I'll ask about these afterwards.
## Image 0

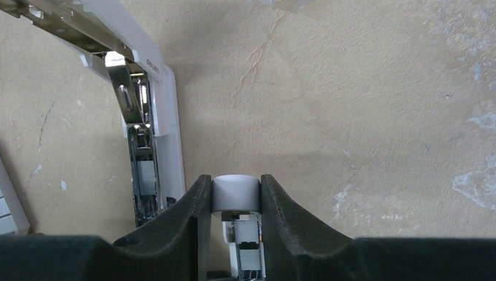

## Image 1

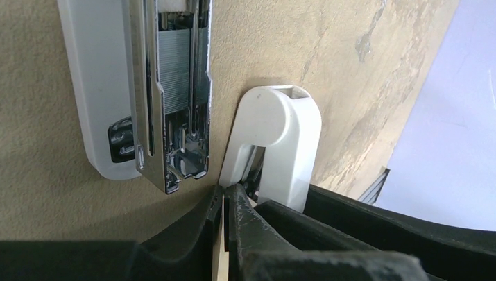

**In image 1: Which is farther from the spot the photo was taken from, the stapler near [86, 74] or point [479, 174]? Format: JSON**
{"value": "point [479, 174]"}

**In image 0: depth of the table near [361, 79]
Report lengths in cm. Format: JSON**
{"value_cm": 18.7}

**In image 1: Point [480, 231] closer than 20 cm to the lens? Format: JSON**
{"value": true}

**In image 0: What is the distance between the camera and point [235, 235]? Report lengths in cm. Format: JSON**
{"value_cm": 19.1}

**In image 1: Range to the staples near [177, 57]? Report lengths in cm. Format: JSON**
{"value_cm": 6.7}

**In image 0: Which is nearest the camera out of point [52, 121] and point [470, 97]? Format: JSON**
{"value": "point [470, 97]"}

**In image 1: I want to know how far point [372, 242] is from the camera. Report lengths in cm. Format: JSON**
{"value_cm": 13.5}

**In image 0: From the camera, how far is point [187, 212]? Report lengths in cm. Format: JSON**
{"value_cm": 9.5}

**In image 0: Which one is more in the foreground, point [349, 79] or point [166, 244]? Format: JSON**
{"value": "point [166, 244]"}

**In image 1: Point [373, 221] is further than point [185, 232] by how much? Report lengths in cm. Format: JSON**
{"value_cm": 4.9}

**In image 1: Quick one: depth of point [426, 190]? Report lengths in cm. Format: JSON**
{"value_cm": 55.2}

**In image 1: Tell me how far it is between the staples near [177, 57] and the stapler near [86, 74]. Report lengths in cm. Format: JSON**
{"value_cm": 2.3}

